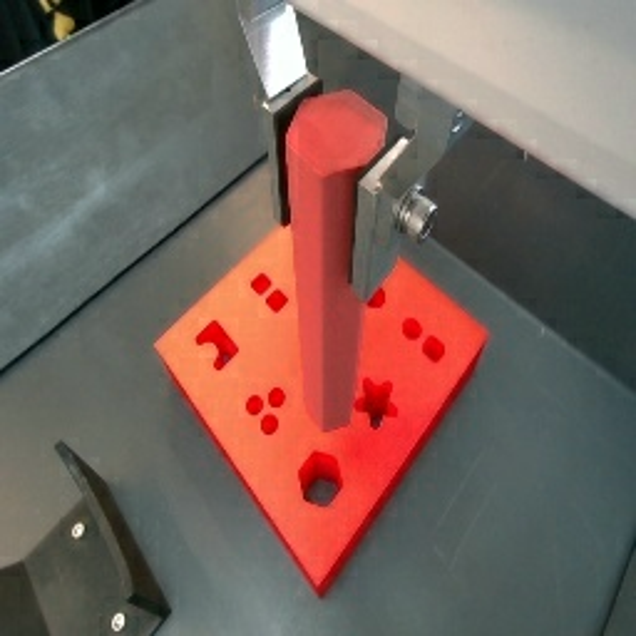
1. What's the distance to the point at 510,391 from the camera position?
39 centimeters
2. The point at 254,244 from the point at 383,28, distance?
42 centimeters
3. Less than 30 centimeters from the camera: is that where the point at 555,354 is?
no
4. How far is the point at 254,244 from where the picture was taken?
49 centimeters
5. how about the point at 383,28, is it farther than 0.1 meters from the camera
no
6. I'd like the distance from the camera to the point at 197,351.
37 centimeters
